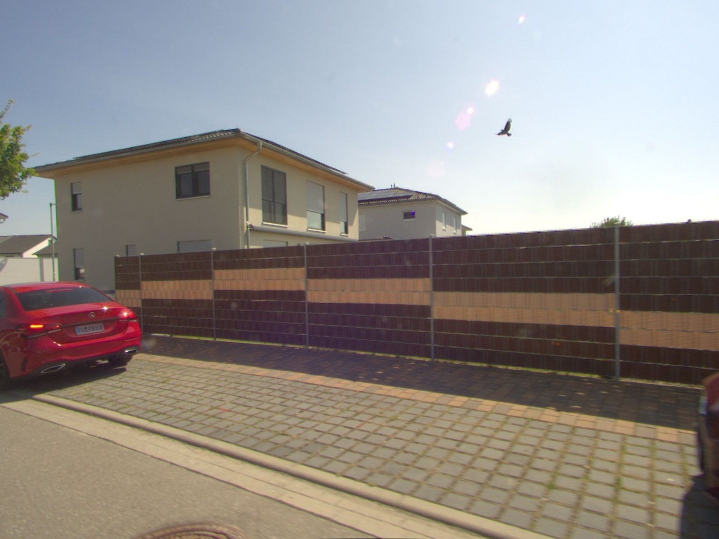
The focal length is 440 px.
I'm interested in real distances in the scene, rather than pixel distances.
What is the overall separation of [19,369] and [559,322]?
719 centimetres

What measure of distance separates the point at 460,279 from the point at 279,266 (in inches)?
144

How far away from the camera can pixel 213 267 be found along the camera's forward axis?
9.50m

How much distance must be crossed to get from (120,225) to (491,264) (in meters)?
16.8

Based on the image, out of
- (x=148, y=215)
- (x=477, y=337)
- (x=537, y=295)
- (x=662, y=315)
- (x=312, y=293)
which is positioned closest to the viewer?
(x=662, y=315)

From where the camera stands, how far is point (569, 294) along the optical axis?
567cm

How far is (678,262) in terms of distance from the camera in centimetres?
502

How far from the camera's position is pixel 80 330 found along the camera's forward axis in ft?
20.9

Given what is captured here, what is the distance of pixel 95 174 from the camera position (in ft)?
61.8

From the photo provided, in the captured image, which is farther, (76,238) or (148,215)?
(76,238)

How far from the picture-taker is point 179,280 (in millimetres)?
10062

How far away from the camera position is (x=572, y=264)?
5.65m

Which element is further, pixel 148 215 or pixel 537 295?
pixel 148 215

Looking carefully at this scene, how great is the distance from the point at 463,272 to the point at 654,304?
241 centimetres

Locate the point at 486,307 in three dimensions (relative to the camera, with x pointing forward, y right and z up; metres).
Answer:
(6.32, 1.84, -0.53)

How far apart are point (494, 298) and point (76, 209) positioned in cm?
1962

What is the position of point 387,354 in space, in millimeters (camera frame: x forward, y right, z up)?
(7207, 458, -1343)

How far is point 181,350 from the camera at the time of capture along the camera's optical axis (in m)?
8.46

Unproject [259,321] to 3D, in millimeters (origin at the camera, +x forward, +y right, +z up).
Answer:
(8779, -1974, -1000)

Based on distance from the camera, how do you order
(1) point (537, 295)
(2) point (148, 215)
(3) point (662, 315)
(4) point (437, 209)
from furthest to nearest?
(4) point (437, 209), (2) point (148, 215), (1) point (537, 295), (3) point (662, 315)

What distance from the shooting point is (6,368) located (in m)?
6.04

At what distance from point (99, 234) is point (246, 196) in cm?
750

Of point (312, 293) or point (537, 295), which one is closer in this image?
point (537, 295)
